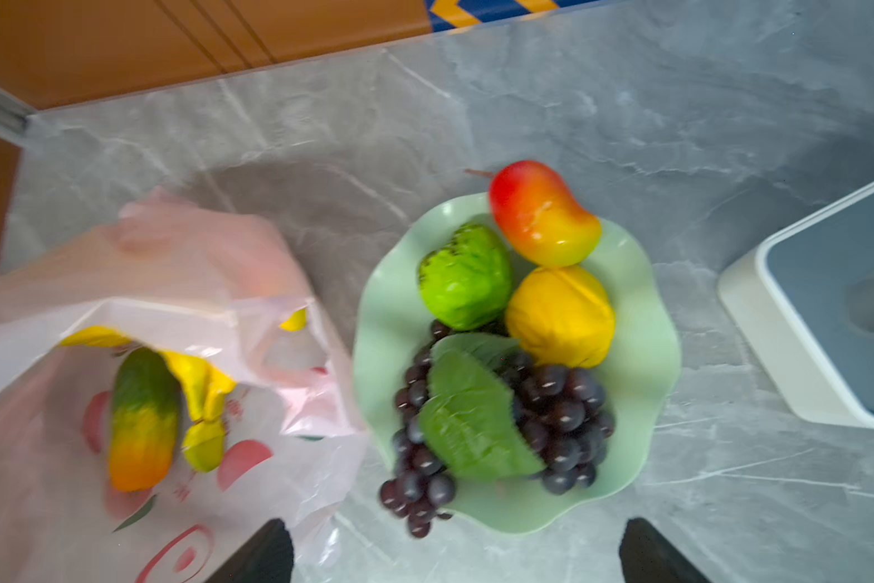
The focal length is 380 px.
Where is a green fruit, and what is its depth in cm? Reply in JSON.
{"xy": [464, 275], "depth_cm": 25.8}
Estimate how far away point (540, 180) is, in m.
0.25
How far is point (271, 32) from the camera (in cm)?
42.7
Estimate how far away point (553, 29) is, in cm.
37.1
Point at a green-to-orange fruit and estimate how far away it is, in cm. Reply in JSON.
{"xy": [145, 423], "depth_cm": 34.1}
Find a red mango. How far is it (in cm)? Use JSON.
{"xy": [553, 233], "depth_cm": 23.6}
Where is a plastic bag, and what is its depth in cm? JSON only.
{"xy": [71, 563], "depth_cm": 32.2}
